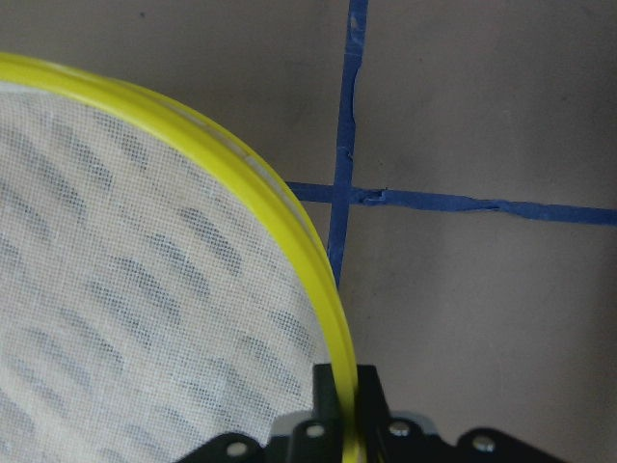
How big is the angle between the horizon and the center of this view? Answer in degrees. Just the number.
79
